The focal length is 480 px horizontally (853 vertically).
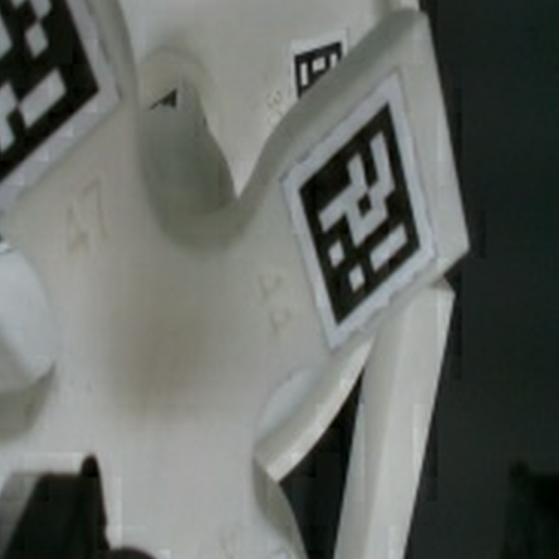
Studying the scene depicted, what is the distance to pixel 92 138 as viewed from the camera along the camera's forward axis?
83 mm

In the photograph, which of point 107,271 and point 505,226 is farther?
point 505,226

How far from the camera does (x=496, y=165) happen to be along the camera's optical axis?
9.06 inches

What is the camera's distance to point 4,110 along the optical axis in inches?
3.08

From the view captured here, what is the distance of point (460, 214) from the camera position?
10.1 cm

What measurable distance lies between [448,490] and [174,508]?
0.209 meters

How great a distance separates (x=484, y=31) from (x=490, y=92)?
17 mm

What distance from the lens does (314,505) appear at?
10.21 inches

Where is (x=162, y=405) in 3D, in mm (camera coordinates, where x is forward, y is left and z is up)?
(97, 24, -14)

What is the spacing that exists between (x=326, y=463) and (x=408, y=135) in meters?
0.174

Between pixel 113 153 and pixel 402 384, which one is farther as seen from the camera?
pixel 402 384

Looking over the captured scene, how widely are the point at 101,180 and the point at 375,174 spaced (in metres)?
0.052

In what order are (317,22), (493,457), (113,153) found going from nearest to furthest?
(113,153), (317,22), (493,457)

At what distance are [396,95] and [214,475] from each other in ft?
0.190

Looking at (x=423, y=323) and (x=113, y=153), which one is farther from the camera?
(x=423, y=323)

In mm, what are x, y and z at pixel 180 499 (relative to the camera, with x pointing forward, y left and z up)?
(103, 21, -26)

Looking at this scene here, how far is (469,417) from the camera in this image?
0.263 meters

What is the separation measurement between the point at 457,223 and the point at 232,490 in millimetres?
58

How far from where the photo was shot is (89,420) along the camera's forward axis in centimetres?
9.4

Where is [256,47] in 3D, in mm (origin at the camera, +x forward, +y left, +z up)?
(195, 9, 54)

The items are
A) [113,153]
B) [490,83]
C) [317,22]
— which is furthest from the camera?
[490,83]

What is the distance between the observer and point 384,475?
22.4 centimetres

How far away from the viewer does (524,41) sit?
0.218 meters
